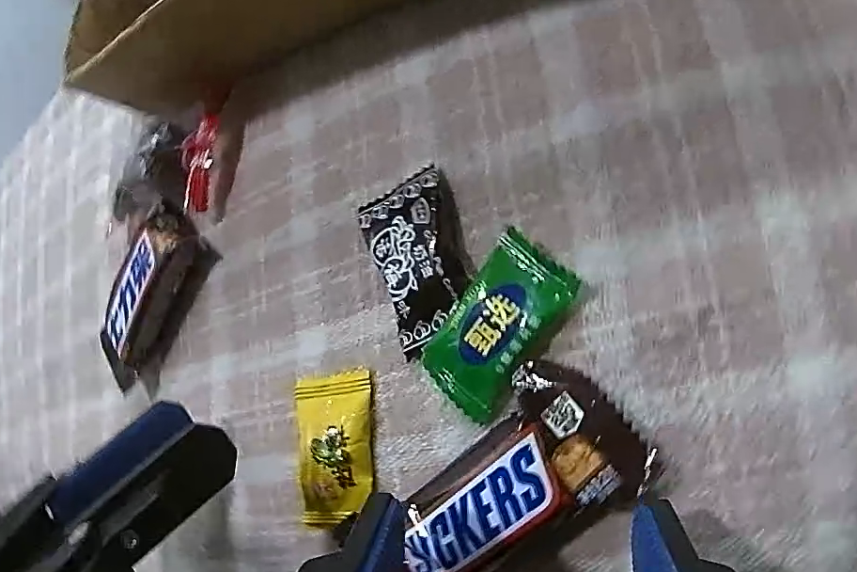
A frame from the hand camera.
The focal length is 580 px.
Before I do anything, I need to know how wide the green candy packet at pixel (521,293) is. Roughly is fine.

2 centimeters

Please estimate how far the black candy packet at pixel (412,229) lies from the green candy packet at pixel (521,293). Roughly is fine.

4 centimeters

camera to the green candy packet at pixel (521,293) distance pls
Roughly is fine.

14 centimeters

